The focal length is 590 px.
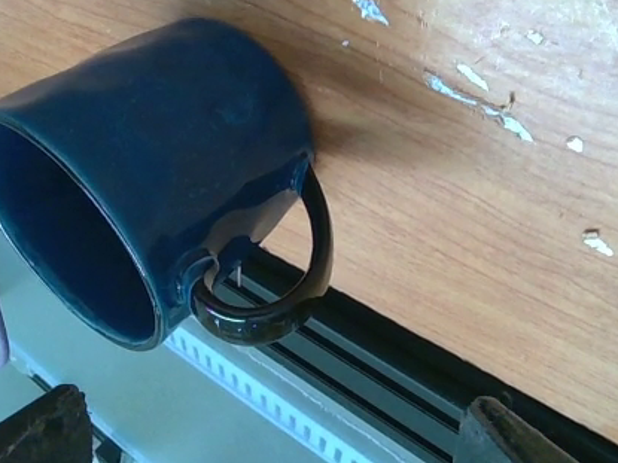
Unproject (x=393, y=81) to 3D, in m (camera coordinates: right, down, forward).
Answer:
(0.025, -0.045, 0.174)

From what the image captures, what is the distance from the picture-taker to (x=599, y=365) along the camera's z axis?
7.63 inches

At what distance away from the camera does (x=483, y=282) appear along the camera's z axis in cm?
20.2

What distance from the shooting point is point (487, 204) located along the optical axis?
0.595ft

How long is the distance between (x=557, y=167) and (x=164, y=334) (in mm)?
120

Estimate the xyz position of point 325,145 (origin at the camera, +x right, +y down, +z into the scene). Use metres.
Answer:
(0.006, -0.031, 0.207)

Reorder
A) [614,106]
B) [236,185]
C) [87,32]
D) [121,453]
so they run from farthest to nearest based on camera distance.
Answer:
1. [121,453]
2. [87,32]
3. [236,185]
4. [614,106]

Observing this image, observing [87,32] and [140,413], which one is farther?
[140,413]

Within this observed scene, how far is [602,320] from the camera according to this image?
0.182m

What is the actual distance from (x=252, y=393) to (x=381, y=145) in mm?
227

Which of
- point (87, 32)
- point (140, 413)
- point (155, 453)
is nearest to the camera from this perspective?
point (87, 32)

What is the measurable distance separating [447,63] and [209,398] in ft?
1.080

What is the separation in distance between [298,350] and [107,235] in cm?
12.2

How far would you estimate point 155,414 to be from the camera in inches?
21.22

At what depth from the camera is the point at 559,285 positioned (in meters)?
0.184

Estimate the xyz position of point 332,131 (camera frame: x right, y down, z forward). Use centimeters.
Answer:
(0.8, -3.4, 20.1)

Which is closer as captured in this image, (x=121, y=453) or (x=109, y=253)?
(x=109, y=253)

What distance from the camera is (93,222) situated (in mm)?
221

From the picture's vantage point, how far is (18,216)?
0.667ft

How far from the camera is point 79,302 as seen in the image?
0.209m

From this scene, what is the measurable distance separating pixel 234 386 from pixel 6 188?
221 millimetres

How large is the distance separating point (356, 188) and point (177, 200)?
0.076m

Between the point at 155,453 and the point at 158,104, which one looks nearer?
the point at 158,104
